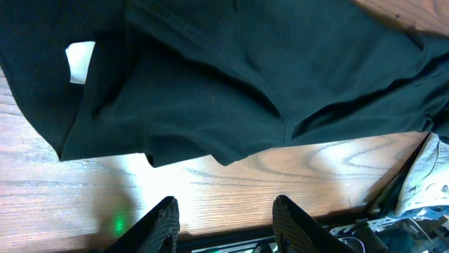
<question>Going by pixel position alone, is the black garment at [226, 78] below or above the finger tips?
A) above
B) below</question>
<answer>A</answer>
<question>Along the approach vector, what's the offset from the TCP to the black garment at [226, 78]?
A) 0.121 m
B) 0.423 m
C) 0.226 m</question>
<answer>A</answer>
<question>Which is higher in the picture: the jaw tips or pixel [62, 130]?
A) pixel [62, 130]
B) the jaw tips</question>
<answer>A</answer>
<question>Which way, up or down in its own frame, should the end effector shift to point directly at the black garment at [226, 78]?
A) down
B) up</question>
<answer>B</answer>
